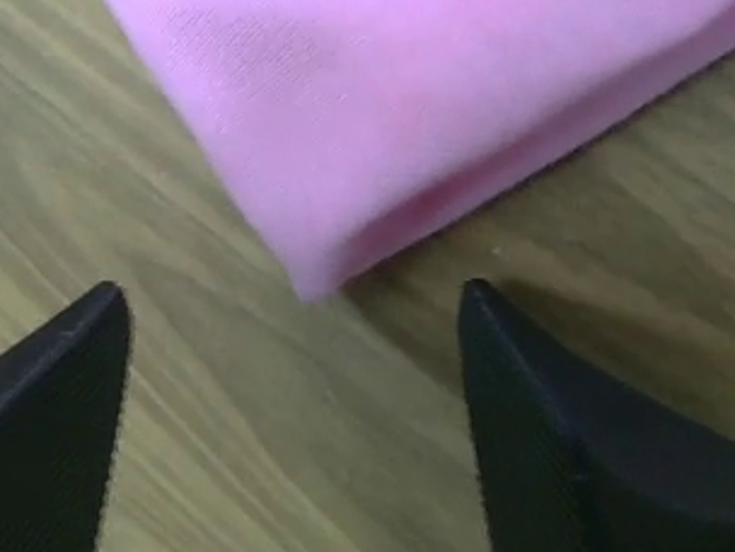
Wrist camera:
Depth-wise, of the spot at pixel <61, 105> and the spot at pixel <523, 504>, the nearer is the spot at pixel <523, 504>.
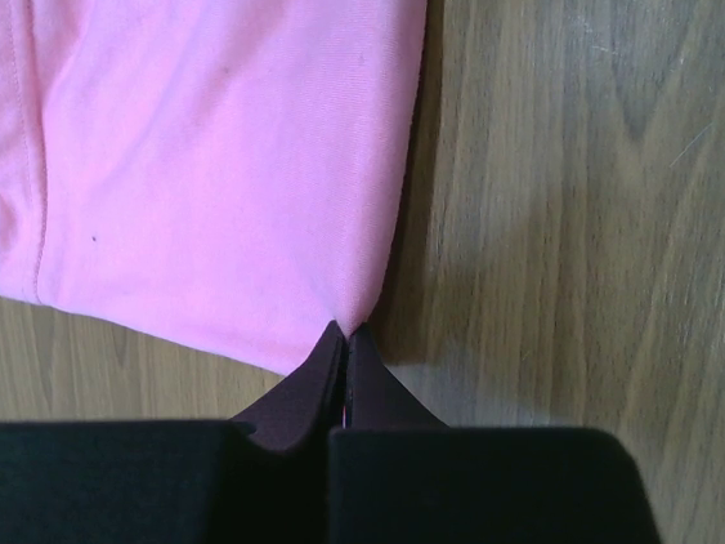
Depth-wise, of the spot at pixel <368, 16> and the spot at pixel <108, 271>, the nearer is the spot at pixel <368, 16>.
